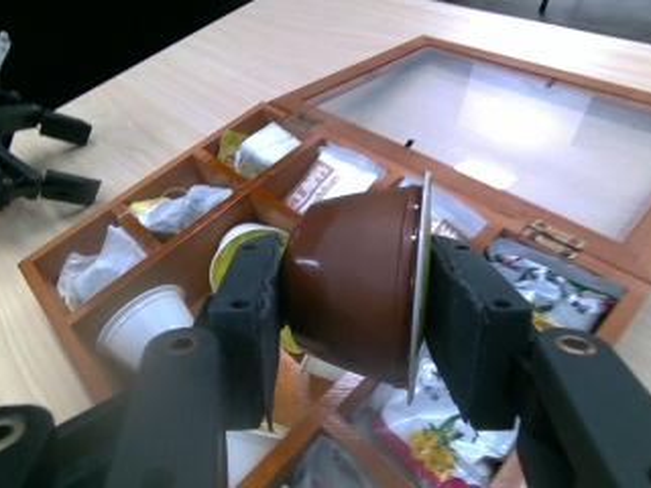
the brown pod at (352, 283) vs the spot at pixel (588, 145) farther	The spot at pixel (588, 145).
Distance (the brown pod at (352, 283), the spot at pixel (180, 133))	37 cm.
sensor-to-spot at pixel (293, 43) distance	49 cm.
